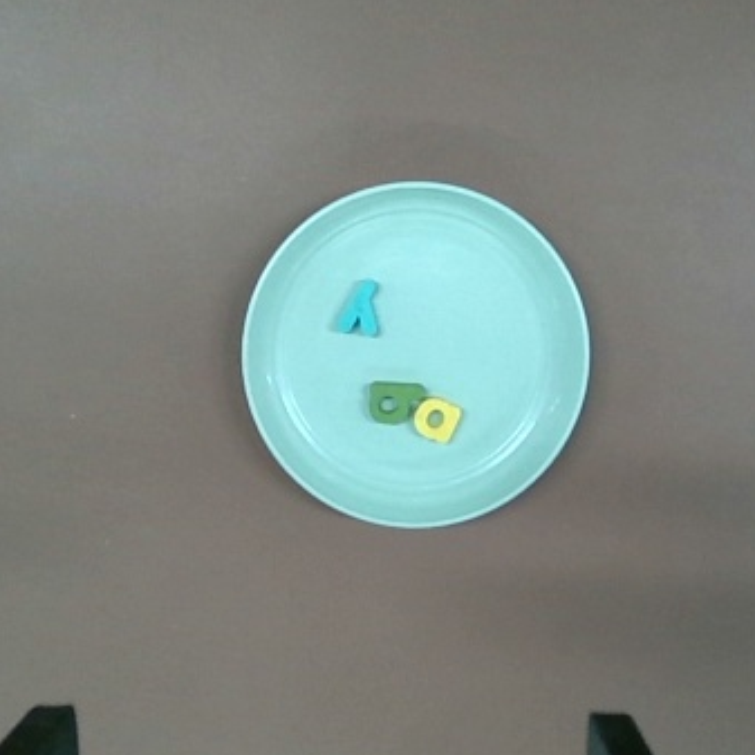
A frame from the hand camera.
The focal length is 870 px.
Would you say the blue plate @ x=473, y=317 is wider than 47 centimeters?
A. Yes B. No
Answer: B
